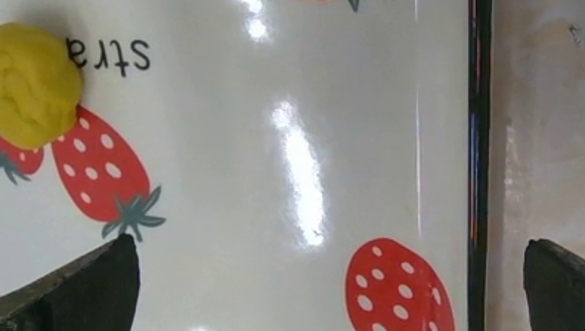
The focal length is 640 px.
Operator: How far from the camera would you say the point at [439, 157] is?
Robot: 19.8 centimeters.
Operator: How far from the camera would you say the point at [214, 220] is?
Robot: 24.7 centimeters.
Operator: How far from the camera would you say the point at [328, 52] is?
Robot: 20.1 centimeters.
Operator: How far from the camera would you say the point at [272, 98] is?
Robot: 21.5 centimeters.
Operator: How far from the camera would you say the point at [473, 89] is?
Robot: 18.3 centimeters.
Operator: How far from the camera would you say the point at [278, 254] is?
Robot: 24.0 centimeters.
